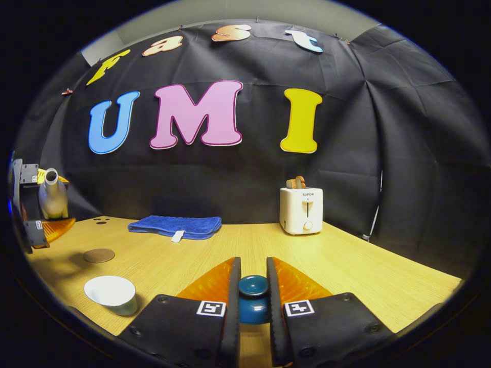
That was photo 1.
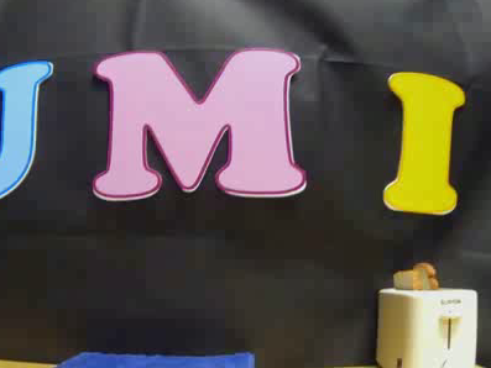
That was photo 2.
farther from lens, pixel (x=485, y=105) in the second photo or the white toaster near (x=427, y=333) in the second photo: pixel (x=485, y=105) in the second photo
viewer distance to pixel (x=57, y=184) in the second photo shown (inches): 26
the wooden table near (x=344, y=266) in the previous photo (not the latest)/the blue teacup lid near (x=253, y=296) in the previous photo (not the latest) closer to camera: blue teacup lid
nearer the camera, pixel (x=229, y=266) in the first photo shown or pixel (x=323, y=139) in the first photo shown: pixel (x=229, y=266) in the first photo shown
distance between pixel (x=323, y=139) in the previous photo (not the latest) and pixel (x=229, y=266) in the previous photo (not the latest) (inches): 25
